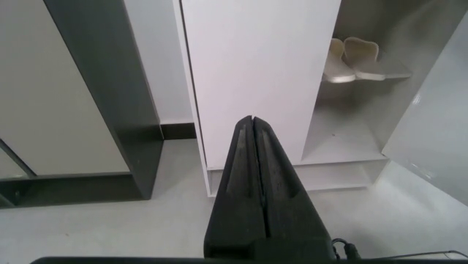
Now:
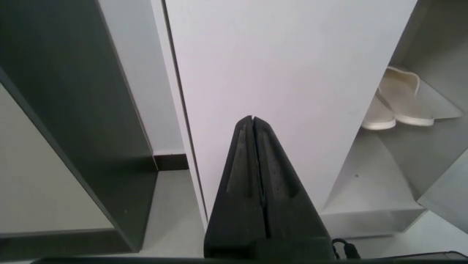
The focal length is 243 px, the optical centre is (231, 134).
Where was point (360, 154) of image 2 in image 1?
[338, 119]
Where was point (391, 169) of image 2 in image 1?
[363, 129]
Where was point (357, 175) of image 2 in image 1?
[333, 134]
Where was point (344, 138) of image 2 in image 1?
[312, 86]
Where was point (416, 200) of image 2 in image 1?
[380, 151]
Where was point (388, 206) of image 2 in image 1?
[358, 157]
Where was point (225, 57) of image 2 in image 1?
[219, 15]
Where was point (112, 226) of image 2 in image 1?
[128, 171]
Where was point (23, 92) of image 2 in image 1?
[72, 43]
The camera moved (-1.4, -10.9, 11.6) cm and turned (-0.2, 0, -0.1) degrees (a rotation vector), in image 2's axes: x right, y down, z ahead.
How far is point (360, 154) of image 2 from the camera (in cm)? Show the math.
Match in image 1: (338, 119)
Lens distortion: small
With the camera's turn undone = (338, 119) rotated by (0.2, 0, 0.1) degrees = (338, 118)
Disparity in y = 118 - 154 = -36 px
Pixels from centre = 118 - 134 = -16 px
Depth = (focal length * move down - pixels from centre * move ahead) / disparity = (243 * (-10.9) - (-16) * 11.6) / (-36) = (-2648.7 - (-185.6)) / (-36) = -2463.1 / (-36) = 68.4 cm
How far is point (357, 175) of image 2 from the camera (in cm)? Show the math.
Match in image 1: (333, 134)
Lens distortion: small
With the camera's turn undone = (333, 134) rotated by (0.2, 0, 0.1) degrees = (333, 133)
Disparity in y = 133 - 175 = -42 px
Pixels from centre = 133 - 134 = -1 px
Depth = (focal length * move down - pixels from centre * move ahead) / disparity = (243 * (-10.9) - (-1) * 11.6) / (-42) = (-2648.7 - (-11.6)) / (-42) = -2637.1 / (-42) = 62.8 cm
